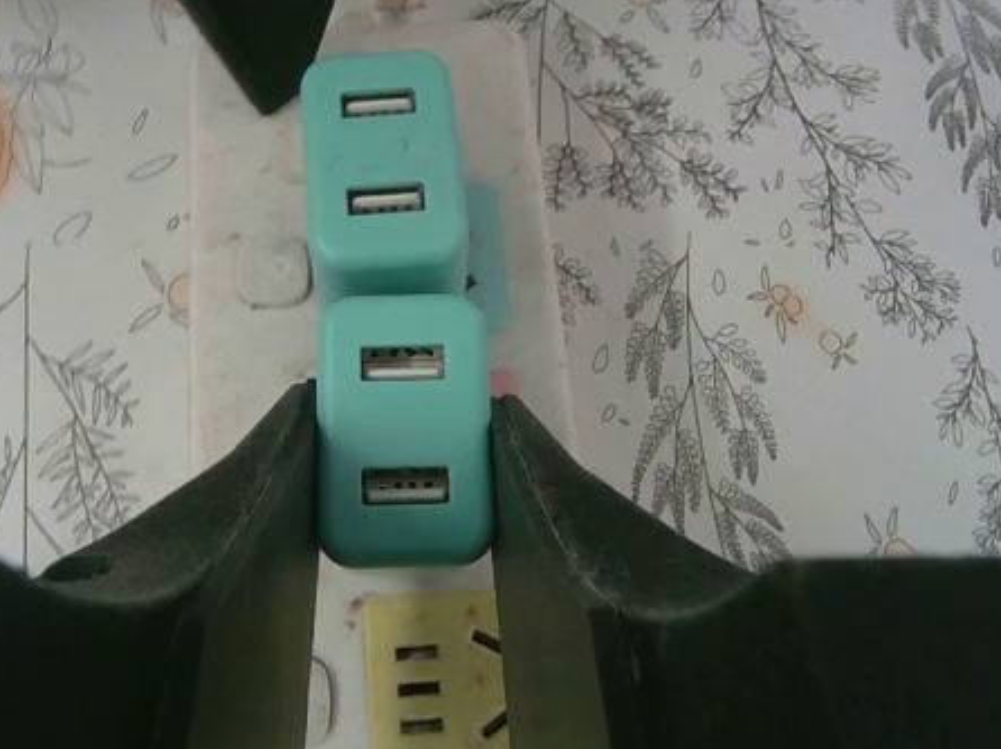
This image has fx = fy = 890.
Question: length the teal USB plug located at [402, 371] please
Give it in cm. A rough figure will do. Just the number.
Answer: 4

Question: teleop here, will the teal USB plug located at [402, 371] fit between the pads at 4 cm open?
Answer: yes

Question: Do you think the white power strip or the teal USB plug located at [402, 371] is closer to the camera?
Answer: teal USB plug

